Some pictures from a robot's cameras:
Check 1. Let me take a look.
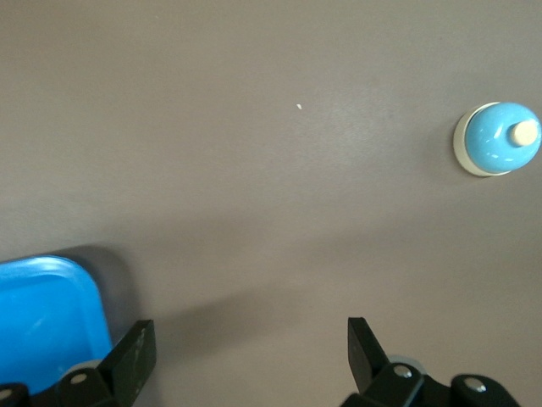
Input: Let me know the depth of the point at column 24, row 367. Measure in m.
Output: 0.266 m
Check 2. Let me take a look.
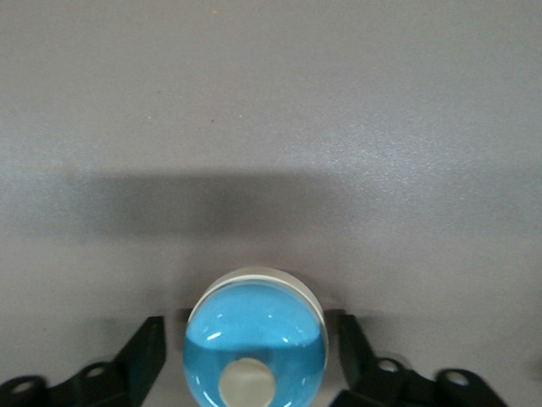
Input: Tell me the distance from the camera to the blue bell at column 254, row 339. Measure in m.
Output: 0.117 m
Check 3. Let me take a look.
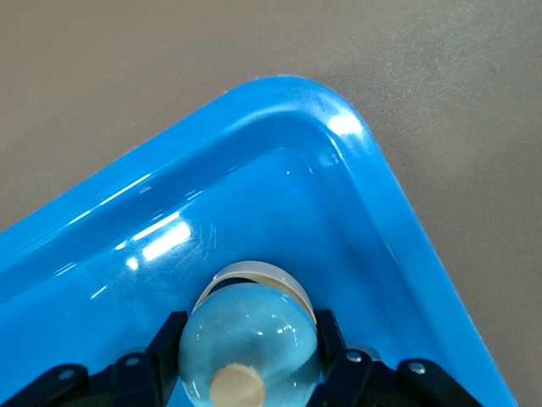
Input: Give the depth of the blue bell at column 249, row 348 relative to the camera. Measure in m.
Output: 0.116 m
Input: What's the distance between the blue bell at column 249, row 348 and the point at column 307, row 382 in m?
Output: 0.026 m
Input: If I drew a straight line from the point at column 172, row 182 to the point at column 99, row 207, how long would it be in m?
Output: 0.029 m
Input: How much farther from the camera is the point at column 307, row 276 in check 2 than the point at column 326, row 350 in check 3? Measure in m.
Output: 0.025 m
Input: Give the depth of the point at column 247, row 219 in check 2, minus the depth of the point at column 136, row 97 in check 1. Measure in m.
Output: -0.120 m
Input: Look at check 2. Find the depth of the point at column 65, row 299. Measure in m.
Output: 0.157 m
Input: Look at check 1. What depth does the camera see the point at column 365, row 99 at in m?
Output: 0.287 m
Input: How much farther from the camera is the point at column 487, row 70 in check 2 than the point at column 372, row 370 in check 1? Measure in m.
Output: 0.027 m
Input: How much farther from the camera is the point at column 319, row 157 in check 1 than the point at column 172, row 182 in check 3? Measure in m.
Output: 0.151 m
